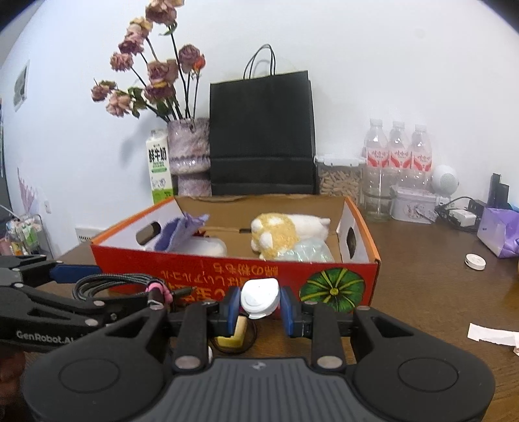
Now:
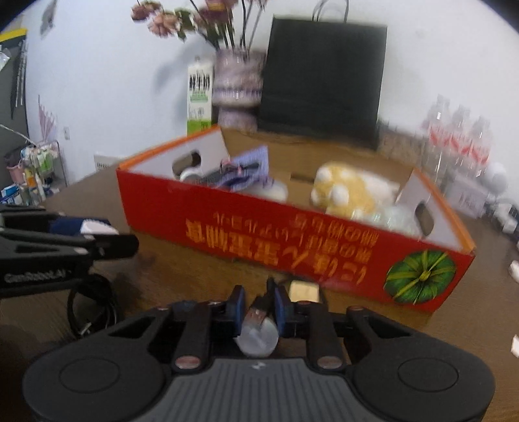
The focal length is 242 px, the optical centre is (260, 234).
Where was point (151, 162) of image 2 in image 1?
[118, 235]
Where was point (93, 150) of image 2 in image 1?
[74, 223]
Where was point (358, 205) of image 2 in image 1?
[282, 246]
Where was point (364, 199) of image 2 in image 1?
[287, 240]
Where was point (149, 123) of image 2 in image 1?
[120, 195]
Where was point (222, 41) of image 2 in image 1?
[171, 113]
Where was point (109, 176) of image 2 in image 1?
[87, 250]
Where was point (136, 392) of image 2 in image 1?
on the gripper
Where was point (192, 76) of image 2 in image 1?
[150, 149]
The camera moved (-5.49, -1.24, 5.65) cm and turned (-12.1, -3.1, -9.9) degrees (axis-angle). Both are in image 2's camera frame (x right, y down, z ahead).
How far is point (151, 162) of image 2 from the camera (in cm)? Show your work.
Same point in image 1: (118, 235)
Lens distortion: too large to triangulate
Depth by eye ≈ 24.7 cm
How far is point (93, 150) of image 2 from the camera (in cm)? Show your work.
Same point in image 1: (74, 223)
Lens distortion: too large to triangulate
Depth by eye ≈ 101.8 cm
